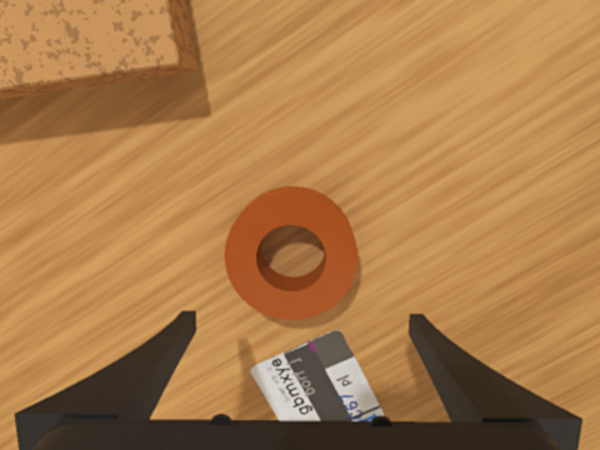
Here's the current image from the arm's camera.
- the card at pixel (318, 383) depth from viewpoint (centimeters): 23
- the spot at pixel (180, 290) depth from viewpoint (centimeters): 22
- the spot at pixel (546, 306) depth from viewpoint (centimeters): 22
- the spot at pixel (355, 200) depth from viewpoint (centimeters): 21
